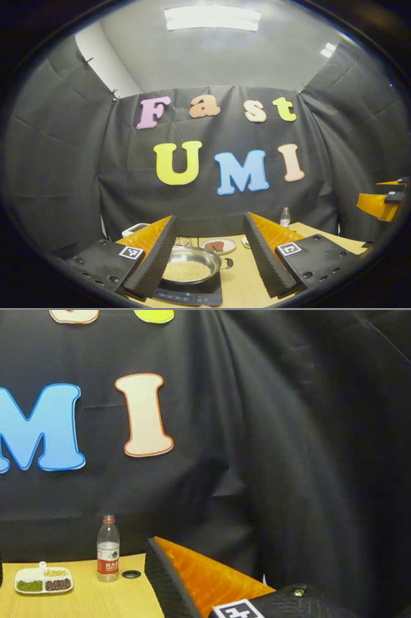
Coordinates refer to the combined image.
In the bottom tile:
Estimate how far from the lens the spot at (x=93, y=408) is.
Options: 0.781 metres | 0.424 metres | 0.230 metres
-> 0.781 metres
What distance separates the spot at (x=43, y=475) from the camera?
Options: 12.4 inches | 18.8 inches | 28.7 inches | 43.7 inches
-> 28.7 inches
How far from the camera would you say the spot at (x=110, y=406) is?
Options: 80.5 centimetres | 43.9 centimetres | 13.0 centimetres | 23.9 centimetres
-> 80.5 centimetres
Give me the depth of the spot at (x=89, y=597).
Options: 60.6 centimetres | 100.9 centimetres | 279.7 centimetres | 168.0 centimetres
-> 60.6 centimetres
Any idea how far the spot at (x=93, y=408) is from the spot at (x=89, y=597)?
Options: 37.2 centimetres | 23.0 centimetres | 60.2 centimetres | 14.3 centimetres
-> 60.2 centimetres
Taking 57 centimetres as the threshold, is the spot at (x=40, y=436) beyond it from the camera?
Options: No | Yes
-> Yes
